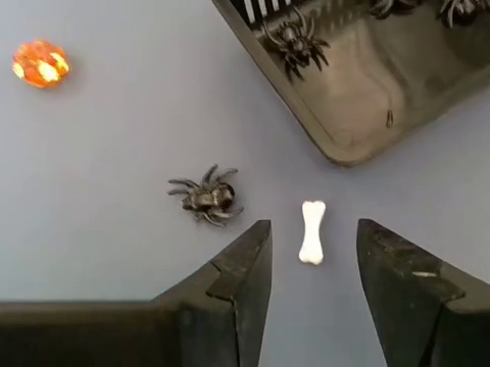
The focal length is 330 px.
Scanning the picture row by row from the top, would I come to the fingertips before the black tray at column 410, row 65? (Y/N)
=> N.
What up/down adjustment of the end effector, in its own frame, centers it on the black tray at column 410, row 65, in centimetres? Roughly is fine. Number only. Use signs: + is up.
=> 5
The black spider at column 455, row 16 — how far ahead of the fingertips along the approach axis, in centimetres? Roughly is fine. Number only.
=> 9
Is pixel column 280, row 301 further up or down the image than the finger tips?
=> Down.
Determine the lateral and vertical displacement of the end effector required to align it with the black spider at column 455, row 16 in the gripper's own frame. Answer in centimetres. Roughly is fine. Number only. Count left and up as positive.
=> [-8, 8]
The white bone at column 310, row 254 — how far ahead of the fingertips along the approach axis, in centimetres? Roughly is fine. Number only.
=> 2
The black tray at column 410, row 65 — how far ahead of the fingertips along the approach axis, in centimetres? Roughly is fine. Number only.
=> 7
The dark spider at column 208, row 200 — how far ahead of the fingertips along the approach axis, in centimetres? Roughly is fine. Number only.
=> 4
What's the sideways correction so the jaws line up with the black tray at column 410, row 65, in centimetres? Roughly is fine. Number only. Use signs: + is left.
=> -5
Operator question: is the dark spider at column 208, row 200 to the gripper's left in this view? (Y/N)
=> Y.
